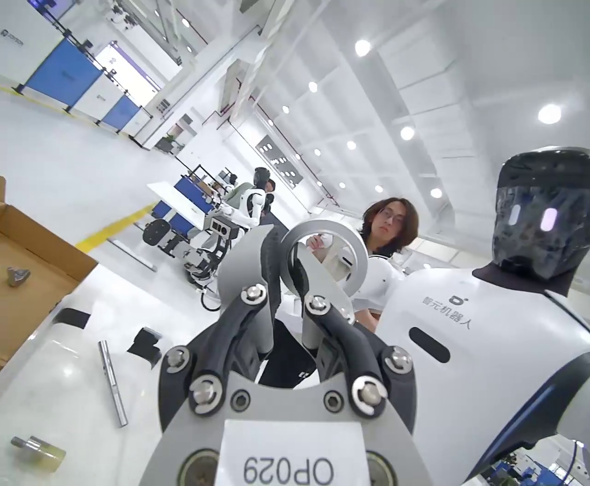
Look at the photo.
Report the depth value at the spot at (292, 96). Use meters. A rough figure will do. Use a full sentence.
The camera is separated from the spot at (292, 96) by 4.8 meters.

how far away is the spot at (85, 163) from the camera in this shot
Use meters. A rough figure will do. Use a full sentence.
The spot at (85, 163) sits 2.7 meters from the camera.

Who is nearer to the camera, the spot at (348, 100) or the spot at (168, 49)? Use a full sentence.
Comparing the spot at (348, 100) with the spot at (168, 49), the nearer to the camera is the spot at (348, 100).

